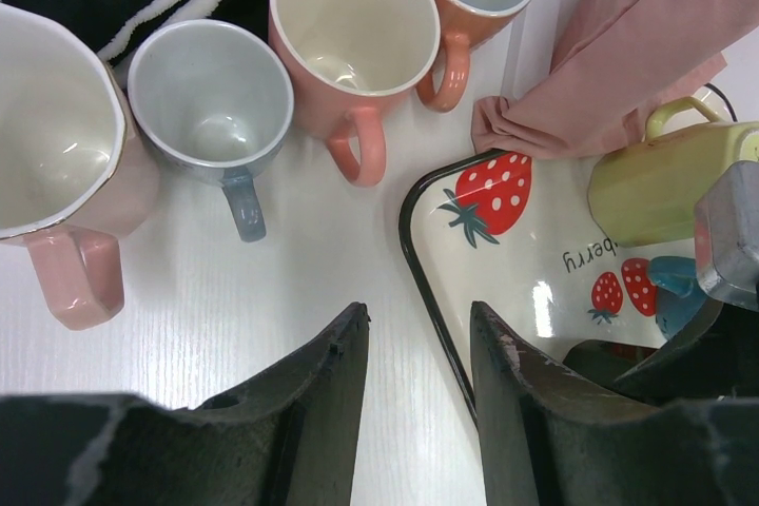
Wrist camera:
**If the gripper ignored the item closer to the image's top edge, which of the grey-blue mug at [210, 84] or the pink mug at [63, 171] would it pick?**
the pink mug

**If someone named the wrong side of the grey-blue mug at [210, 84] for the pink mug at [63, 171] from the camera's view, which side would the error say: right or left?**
right

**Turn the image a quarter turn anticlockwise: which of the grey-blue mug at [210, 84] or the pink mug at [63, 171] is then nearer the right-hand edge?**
the pink mug

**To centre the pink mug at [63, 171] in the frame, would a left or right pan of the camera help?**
left

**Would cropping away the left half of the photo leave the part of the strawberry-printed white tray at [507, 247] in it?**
yes

